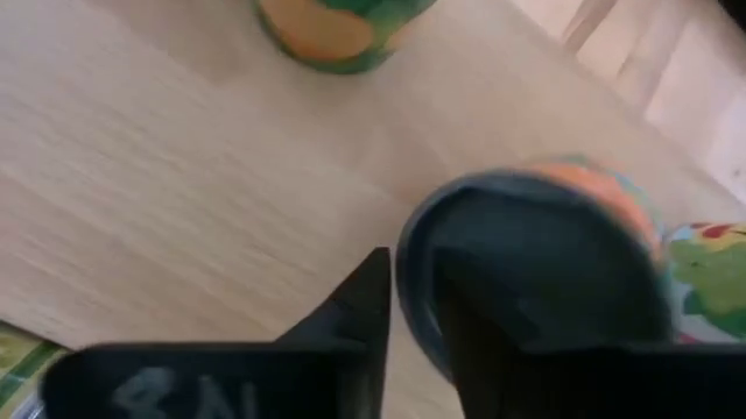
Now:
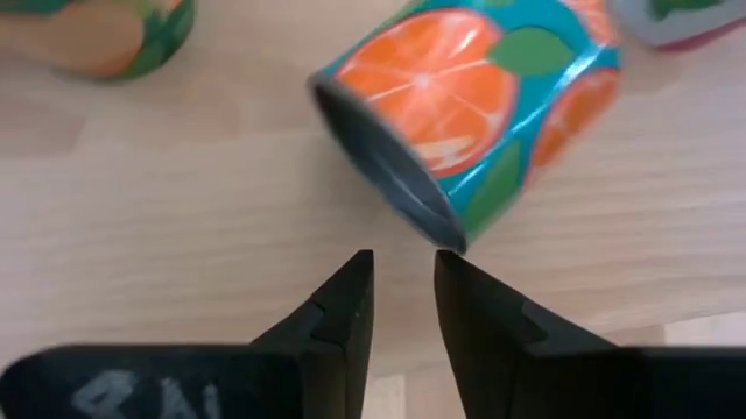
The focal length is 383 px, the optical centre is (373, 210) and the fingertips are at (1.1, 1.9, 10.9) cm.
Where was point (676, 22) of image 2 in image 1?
[694, 323]
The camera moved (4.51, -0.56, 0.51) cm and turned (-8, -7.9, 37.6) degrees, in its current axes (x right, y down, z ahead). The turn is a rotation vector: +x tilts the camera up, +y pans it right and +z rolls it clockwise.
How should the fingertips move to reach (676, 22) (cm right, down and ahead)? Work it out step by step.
Same point in image 1: (694, 323)
Lens distortion: small
Corrected for the turn = (694, 323) rotated by (8, 7.9, -37.6) degrees = (782, 14)
Disparity in x = 782 - 676 = 106 px
Pixels from centre = 782 - 373 = 409 px
Depth = (focal length × move right - pixels from centre × move ahead) / disparity = (383 × 4.51 - 409 × 0.51) / 106 = (1727.33 - 208.59) / 106 = 1518.74 / 106 = 14.3 cm
Right of the camera ≈ 11.5 cm
Down from the camera ≈ -7.1 cm
From the fingertips = (right, down, depth) - fingertips = (11.5, -7.1, 14.3) - (1.1, 1.9, 10.9) = (10.4, -9.0, 3.4) cm
Between the fingers? no
